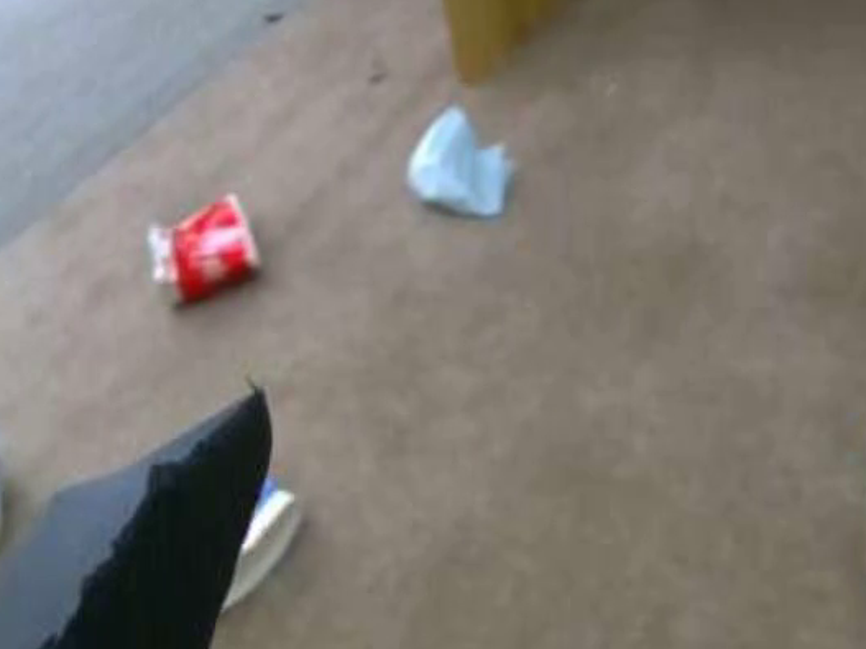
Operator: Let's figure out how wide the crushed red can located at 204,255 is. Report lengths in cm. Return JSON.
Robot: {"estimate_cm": 10.9}
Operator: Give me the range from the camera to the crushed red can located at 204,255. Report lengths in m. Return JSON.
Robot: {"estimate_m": 0.867}
